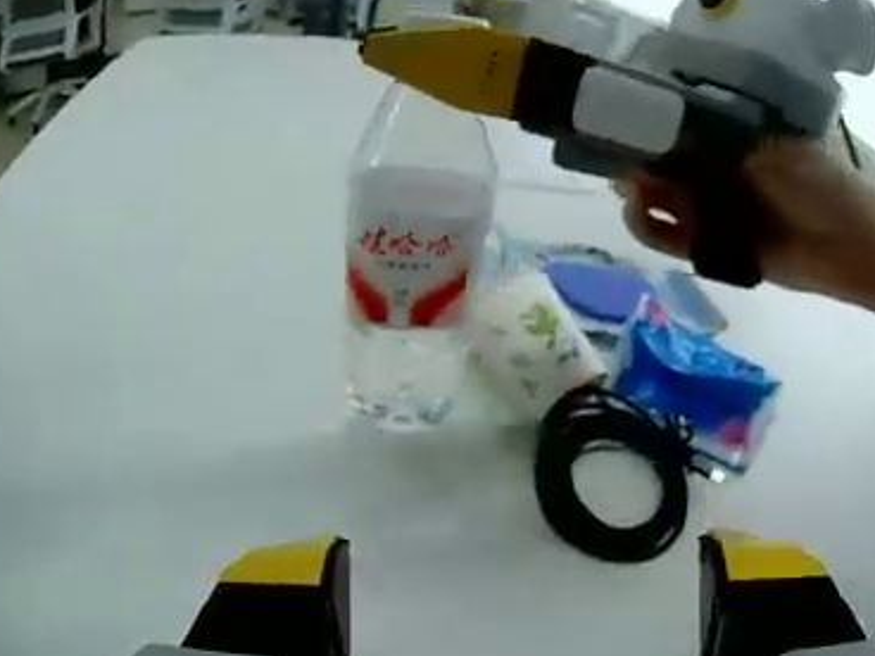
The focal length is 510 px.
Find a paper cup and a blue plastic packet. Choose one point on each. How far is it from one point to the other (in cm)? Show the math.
Paper cup: pixel (536, 352), depth ≈ 29.2 cm
Blue plastic packet: pixel (678, 371), depth ≈ 34.8 cm
Difference in the image plane ≈ 10.8 cm
Depth difference = 34.8 − 29.2 = 5.6 cm
Straight-line distance = √(difference in the image plane² + depth difference²) = √(10.8² + 5.6²) = 12.2 cm
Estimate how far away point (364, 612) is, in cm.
20.2
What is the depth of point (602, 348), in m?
0.392
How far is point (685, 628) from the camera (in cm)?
23.6
